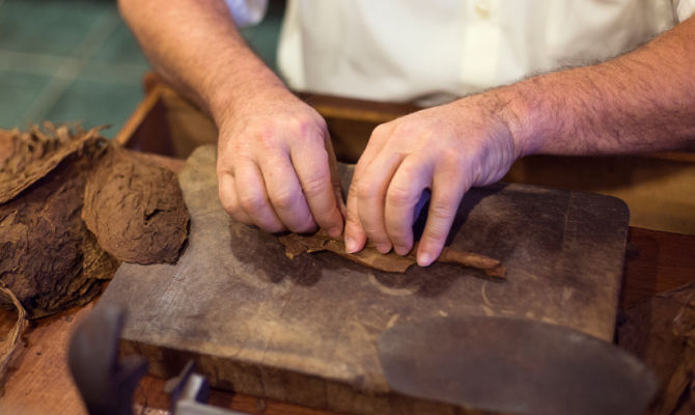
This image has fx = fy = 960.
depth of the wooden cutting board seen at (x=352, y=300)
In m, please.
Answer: 0.784 m or so.
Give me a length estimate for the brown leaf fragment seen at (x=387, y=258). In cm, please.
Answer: I'd say 19.0 cm.
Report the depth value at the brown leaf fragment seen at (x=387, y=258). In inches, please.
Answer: Approximately 32.1 in.
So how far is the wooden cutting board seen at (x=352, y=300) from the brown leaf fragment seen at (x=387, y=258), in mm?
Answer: About 55 mm.
